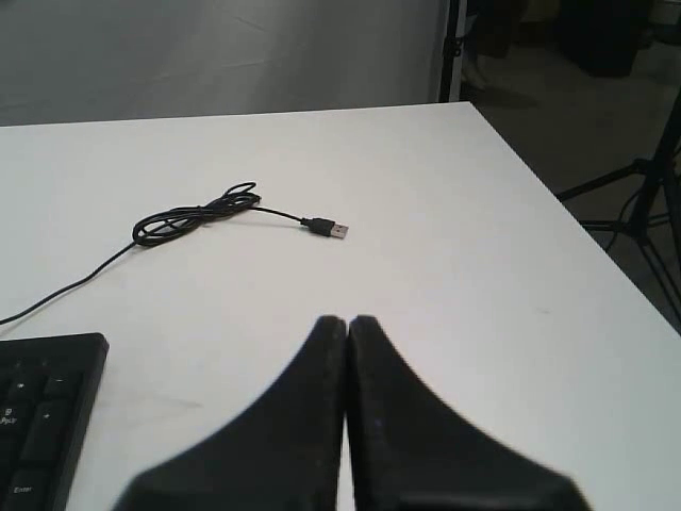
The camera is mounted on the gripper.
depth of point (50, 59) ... 38.0 inches
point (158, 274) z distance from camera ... 15.7 inches
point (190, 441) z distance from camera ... 11.4 inches
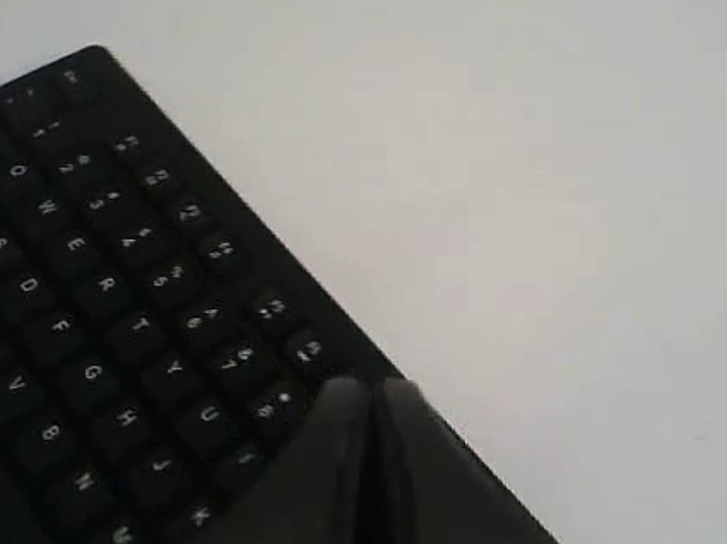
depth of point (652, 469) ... 11.1 inches
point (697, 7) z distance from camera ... 16.0 inches
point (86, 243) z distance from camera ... 10.9 inches
